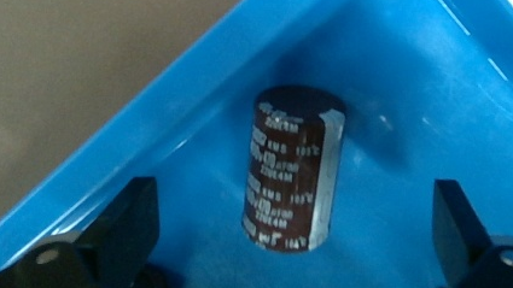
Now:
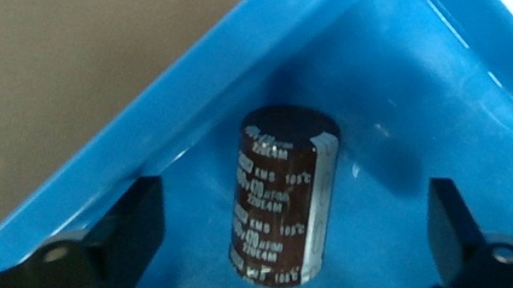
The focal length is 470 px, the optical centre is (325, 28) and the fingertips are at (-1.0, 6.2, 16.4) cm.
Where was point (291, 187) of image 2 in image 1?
[301, 158]
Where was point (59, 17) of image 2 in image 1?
[85, 1]
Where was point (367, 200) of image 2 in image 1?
[372, 174]
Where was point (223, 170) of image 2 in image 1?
[237, 145]
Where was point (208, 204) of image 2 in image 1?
[222, 175]
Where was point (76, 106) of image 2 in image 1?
[100, 84]
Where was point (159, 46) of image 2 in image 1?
[179, 28]
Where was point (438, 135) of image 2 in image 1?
[440, 115]
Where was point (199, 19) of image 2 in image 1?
[216, 4]
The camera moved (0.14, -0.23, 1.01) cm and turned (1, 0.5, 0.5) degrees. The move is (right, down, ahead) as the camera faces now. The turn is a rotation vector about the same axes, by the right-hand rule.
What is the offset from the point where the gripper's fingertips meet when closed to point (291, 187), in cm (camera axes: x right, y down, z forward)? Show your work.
In image 1: (301, 158)
Lens distortion: small
Without the rotation = (301, 158) rotated by (-1, -0.5, -0.5) degrees = (298, 167)
Shift in y = 167 - 187 = -20 px
Pixels from centre = 167 - 28 = 139 px
Depth = (focal length · move down - pixels from centre · move ahead) / shift = (470 · (-0.23) - 139 · 1.01) / (-20) = (-108.1 - 140.39) / (-20) = -248.49 / (-20) = 12.4 cm
Right of the camera = (x - centre x) · depth / focal length = (291 - 325) · 12.4 / 470 = -0.9 cm
Down from the camera = (y - centre y) · depth / focal length = (187 - 28) · 12.4 / 470 = 4.2 cm
Offset = (right, down, depth) - fingertips = (-0.9, 4.2, 12.4) - (-1.0, 6.2, 16.4) = (0.1, -2.0, -4.0) cm
Between the fingers? no
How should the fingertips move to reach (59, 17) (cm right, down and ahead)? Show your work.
In image 1: (85, 1)
Lens distortion: small
Without the rotation = (85, 1) rotated by (-1, -0.5, -0.5) degrees = (80, 11)
Shift in x = 80 - 59 = 21 px
Pixels from centre = 80 - 325 = -245 px
Depth = (focal length · move right - pixels from centre · move ahead) / shift = (470 · 0.14 - (-245) · 1.01) / 21 = (65.8 - (-247.45)) / 21 = 313.25 / 21 = 14.9 cm
Right of the camera = (x - centre x) · depth / focal length = (59 - 325) · 14.9 / 470 = -8.4 cm
Down from the camera = (y - centre y) · depth / focal length = (17 - 28) · 14.9 / 470 = -0.3 cm
Offset = (right, down, depth) - fingertips = (-8.4, -0.3, 14.9) - (-1.0, 6.2, 16.4) = (-7.4, -6.5, -1.5) cm
Between the fingers? no
